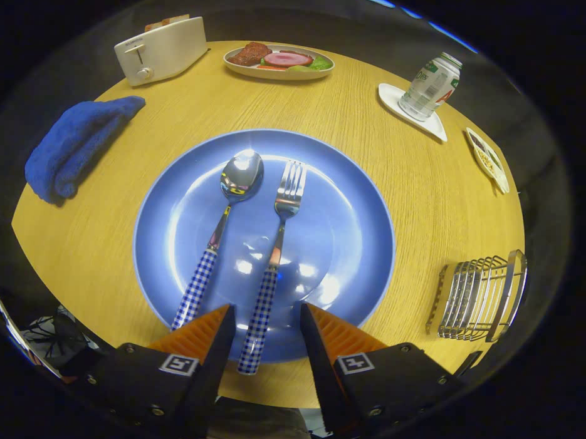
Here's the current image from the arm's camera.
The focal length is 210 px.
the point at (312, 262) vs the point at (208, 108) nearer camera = the point at (312, 262)
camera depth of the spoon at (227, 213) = 159 mm
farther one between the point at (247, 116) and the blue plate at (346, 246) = the point at (247, 116)
